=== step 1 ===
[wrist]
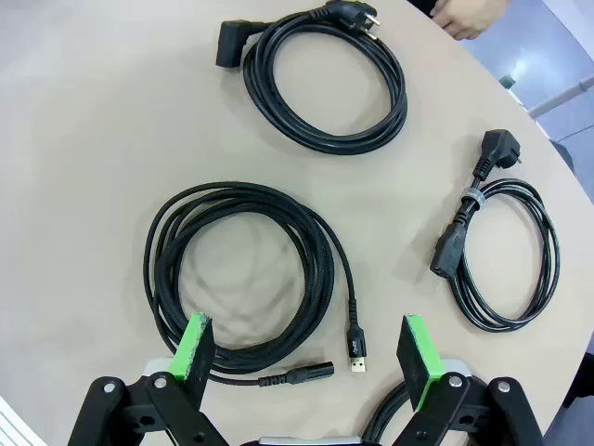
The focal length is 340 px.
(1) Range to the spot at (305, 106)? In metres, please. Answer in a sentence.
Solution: The distance between the lens and the spot at (305, 106) is 0.269m.
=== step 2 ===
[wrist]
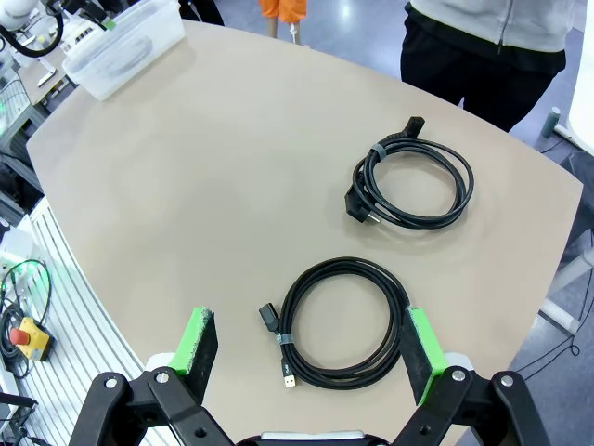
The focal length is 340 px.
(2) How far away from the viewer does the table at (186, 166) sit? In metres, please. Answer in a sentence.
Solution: Along the camera's viewing axis, the table at (186, 166) is 0.534m out.
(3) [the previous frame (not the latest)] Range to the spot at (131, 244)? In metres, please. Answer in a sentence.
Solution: By my estimate, the spot at (131, 244) is 0.234m from the camera.
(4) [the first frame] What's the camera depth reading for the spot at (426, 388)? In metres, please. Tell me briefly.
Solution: The camera depth at the spot at (426, 388) is 0.100m.
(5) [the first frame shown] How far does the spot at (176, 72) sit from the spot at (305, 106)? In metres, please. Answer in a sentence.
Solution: The spot at (305, 106) and the spot at (176, 72) sit about 0.116m from each other.
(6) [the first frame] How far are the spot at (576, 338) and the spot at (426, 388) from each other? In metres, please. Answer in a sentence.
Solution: Between the spot at (576, 338) and the spot at (426, 388), the distance is 0.381m.
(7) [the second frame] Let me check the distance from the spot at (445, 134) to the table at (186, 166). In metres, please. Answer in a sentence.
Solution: The Euclidean distance from the spot at (445, 134) to the table at (186, 166) measures 0.419m.
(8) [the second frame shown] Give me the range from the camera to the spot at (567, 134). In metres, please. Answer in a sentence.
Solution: Looking through the camera, the spot at (567, 134) is about 1.320m away.
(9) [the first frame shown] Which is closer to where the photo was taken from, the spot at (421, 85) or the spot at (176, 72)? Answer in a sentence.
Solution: Weighing the spot at (421, 85) against the spot at (176, 72) for camera distance, the nearer is the spot at (176, 72).
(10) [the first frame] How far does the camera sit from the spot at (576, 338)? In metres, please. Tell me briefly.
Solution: From the lens, the spot at (576, 338) is about 0.303m away.
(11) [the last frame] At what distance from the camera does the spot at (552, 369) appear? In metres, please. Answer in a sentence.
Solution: Along the camera's viewing axis, the spot at (552, 369) is 0.951m out.
